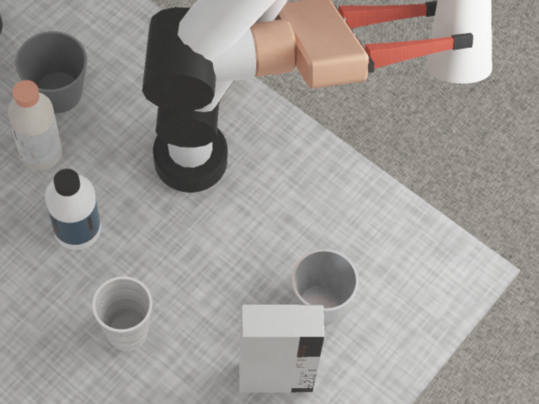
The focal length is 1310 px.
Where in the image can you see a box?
(280, 348)

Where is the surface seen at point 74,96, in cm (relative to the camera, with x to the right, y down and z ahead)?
(-24.9, -13.5, 166.9)

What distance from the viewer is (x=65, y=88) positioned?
5.335 feet

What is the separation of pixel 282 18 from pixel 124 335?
0.409 m

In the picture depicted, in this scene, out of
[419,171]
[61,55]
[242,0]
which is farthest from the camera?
[419,171]

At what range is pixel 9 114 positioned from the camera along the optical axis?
1.571 m

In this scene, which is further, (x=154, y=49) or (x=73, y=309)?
(x=73, y=309)

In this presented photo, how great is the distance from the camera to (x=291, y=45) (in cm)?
130.1

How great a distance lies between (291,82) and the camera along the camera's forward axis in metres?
2.775

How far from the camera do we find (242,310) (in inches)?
54.51

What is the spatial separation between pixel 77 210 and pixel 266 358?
0.291m

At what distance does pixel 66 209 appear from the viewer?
1.524 meters

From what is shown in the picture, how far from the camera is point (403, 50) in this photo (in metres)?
1.309

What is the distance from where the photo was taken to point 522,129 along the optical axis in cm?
274.5

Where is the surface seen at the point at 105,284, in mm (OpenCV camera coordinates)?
(-188, 95, 1495)

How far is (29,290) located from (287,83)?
4.207 ft

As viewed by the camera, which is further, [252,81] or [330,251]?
[252,81]

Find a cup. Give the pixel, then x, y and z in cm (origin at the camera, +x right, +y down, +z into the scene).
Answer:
(123, 311), at (-17.5, 13.2, 156.5)

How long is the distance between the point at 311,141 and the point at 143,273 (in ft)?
0.925
